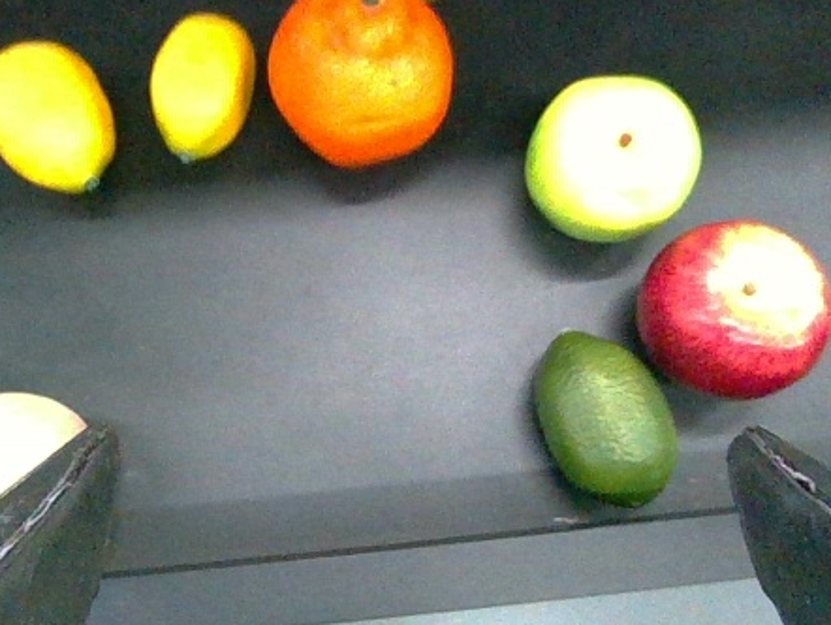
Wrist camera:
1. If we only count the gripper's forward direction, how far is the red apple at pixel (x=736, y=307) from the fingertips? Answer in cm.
Roughly 21.1cm.
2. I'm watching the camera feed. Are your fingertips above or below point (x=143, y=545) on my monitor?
Above.
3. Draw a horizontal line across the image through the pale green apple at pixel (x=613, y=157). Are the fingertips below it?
Yes.
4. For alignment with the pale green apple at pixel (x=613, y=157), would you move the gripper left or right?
Right.
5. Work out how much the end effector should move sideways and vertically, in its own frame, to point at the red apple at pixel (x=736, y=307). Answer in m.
Right 0.162m; down 0.107m.
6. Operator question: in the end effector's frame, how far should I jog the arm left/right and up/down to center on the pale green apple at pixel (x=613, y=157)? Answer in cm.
Right 11.5cm; down 5.8cm.
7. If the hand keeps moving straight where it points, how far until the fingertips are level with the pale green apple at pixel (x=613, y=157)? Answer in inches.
Roughly 10.6in.
